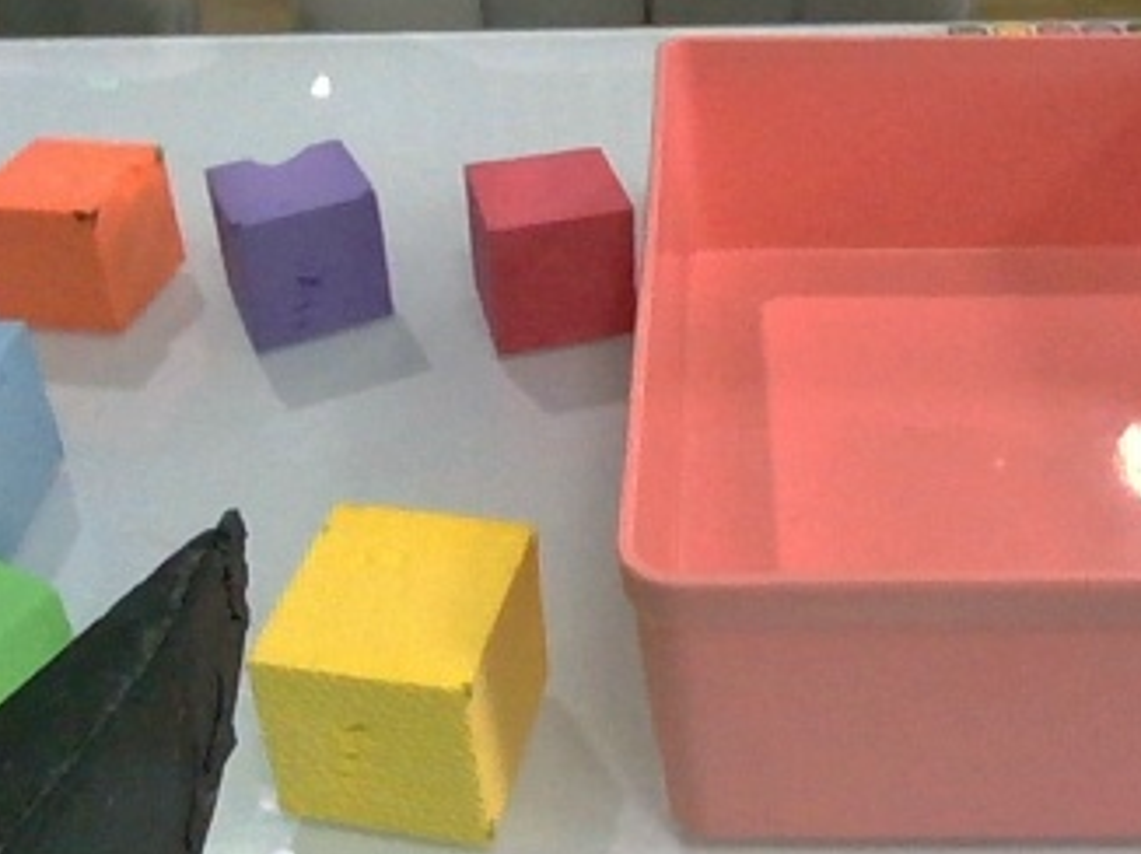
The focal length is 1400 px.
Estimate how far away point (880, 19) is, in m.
1.008
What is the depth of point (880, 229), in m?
0.635
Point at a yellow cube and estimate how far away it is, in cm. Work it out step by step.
Position in the image: (393, 670)
Edges: (371, 832), (424, 511)
Span in the image = √((424 - 371)² + (832 - 511)²) = 325 px
Physical span ≈ 8.7 cm
Depth = focal length · physical span / span in the image = 1400 · 8.7 / 325 = 37.5 cm
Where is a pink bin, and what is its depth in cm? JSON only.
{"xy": [1069, 428], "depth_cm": 52.5}
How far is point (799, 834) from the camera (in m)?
0.371
